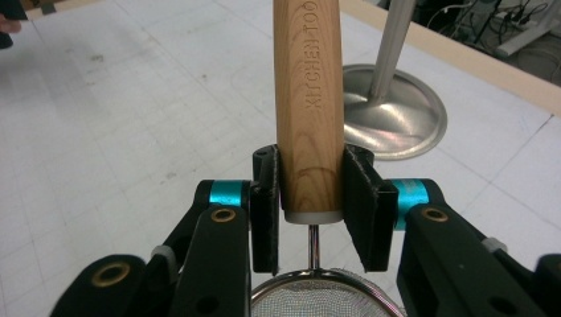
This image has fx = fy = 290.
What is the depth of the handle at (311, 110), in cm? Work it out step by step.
Actual size ≈ 2.3 cm
Endpoints: (277, 112), (342, 110)
Size in the image = √((342 − 277)² + (112 − 110)²) = 65 px
Distance from the camera = focal length × actual size ÷ size in the image = 290 × 2.3 ÷ 65 = 10.3 cm
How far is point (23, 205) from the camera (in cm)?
24.4
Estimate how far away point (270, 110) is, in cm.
30.7
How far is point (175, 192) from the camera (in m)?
0.25
